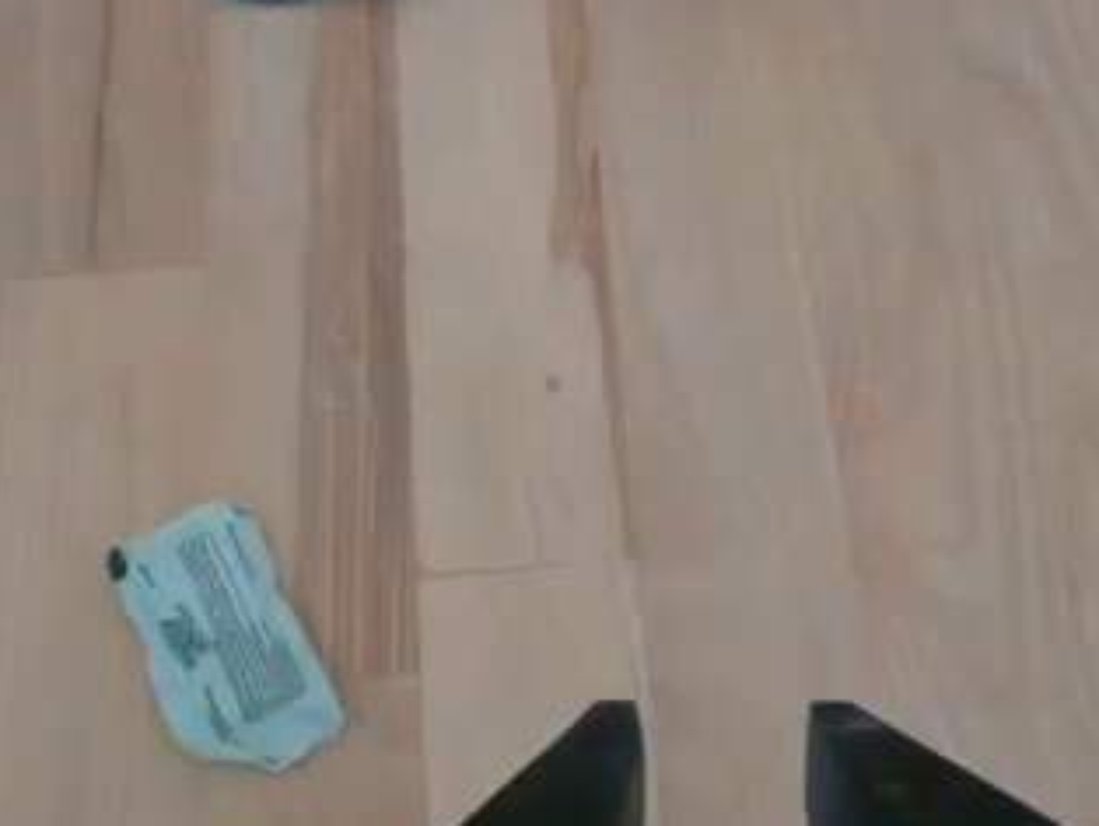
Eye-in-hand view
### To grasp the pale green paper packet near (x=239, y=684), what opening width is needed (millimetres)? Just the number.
31

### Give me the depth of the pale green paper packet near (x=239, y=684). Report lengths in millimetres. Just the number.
232

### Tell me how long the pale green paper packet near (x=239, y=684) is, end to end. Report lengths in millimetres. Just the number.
57

